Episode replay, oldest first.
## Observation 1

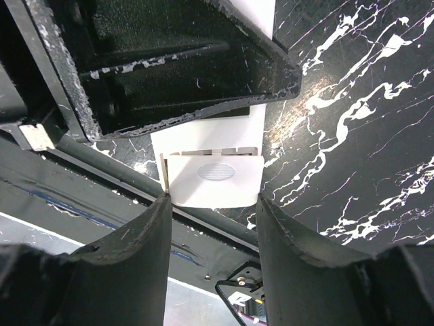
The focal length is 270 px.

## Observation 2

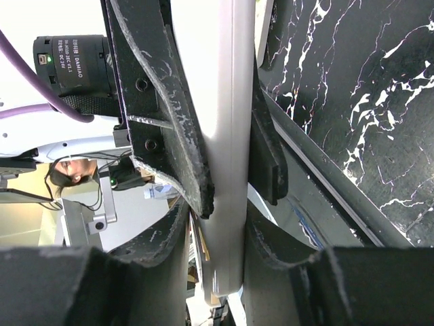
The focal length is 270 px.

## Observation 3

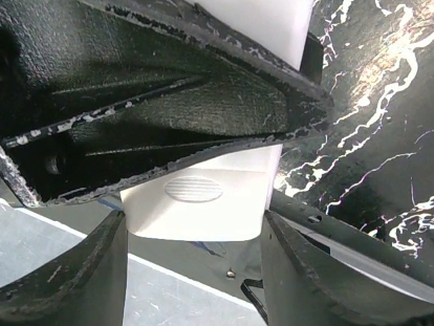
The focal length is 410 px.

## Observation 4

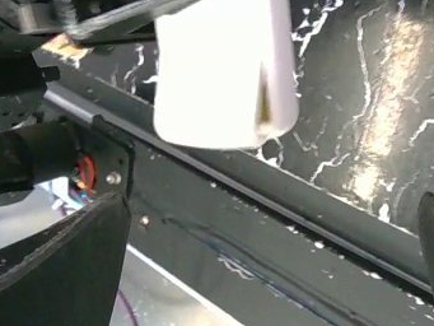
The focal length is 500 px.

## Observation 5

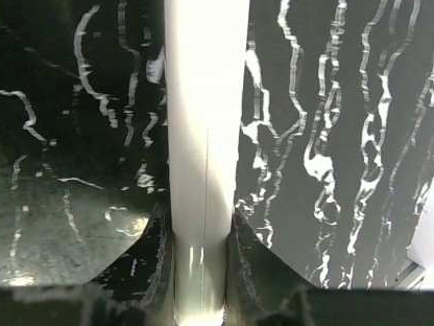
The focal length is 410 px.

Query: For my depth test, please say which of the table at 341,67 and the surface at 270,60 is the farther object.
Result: table at 341,67
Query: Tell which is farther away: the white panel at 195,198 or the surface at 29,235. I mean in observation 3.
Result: surface at 29,235
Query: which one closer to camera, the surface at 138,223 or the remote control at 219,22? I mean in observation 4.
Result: remote control at 219,22
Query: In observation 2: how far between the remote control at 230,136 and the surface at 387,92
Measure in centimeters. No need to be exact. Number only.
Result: 21
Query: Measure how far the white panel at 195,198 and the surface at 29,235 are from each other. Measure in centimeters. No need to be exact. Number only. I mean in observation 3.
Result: 36
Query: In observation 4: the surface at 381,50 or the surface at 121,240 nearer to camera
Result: surface at 121,240
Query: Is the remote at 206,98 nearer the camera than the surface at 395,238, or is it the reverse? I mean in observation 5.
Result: remote at 206,98
